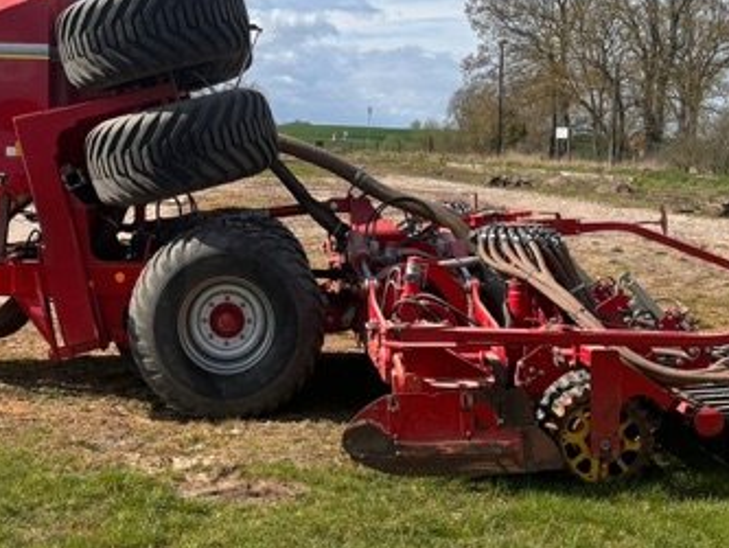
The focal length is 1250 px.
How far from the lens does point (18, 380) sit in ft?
27.8

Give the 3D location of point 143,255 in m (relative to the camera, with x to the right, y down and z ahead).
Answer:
(-1.41, -0.12, 7.93)

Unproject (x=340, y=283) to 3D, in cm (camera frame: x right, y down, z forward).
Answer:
(-16, 6, 811)

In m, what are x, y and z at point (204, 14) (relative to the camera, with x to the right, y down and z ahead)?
(-0.98, -1.59, 7.53)

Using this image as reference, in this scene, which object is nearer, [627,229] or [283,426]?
[283,426]

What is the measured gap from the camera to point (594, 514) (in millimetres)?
5627

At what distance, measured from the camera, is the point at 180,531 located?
5.28 meters

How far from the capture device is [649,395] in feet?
20.1

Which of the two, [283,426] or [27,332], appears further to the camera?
[27,332]

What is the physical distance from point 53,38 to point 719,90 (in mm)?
54714

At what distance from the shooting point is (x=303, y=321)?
284 inches

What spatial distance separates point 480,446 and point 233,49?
313 cm

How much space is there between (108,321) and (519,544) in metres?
3.43

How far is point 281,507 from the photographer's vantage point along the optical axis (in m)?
5.63

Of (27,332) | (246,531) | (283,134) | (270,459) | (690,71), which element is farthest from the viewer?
(690,71)

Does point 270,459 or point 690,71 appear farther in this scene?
point 690,71

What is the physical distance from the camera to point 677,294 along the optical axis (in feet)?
45.7

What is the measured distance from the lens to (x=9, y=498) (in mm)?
5551

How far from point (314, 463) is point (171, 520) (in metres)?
1.17

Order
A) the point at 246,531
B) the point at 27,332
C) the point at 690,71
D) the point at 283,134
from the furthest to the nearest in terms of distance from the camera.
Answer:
the point at 690,71, the point at 27,332, the point at 283,134, the point at 246,531

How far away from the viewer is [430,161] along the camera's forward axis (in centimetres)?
6233

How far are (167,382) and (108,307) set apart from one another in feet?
2.58

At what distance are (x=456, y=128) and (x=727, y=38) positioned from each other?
715 inches
